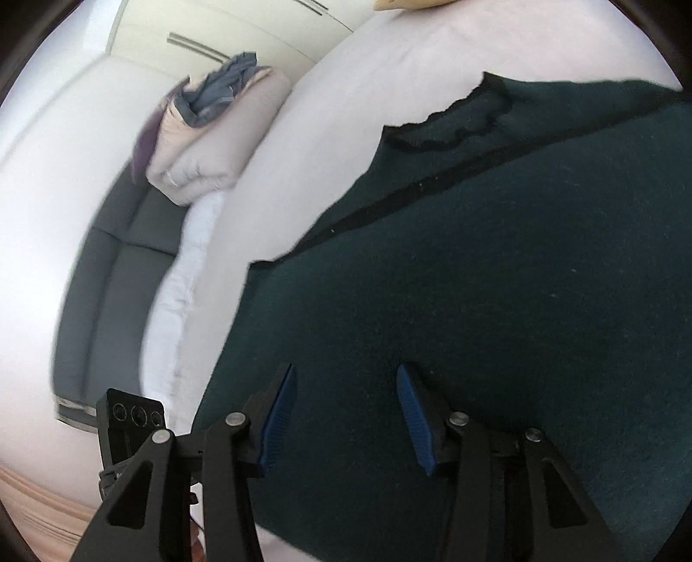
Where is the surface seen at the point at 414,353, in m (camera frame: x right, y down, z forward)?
(0.031, 0.024, 0.117)

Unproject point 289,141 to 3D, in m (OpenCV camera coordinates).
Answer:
(-0.127, -0.349, 0.502)

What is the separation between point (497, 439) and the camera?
0.07 meters

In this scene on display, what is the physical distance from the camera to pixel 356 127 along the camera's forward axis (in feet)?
0.93

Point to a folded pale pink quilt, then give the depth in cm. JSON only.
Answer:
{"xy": [216, 142], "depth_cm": 79.7}

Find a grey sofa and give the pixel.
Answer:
(112,269)

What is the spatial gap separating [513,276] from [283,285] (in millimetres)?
172

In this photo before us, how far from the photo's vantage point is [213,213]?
0.95m

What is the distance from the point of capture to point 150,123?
68.7cm

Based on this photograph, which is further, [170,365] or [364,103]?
[170,365]

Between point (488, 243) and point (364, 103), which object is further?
point (364, 103)

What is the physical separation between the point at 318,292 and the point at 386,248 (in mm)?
56

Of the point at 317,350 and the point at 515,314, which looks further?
the point at 317,350

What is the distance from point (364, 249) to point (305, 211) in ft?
0.56

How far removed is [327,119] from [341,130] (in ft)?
0.30

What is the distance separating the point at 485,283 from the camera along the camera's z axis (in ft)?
0.34

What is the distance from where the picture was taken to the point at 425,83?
205 millimetres

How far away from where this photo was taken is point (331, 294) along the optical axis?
169 mm

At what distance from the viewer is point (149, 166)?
89.6 centimetres
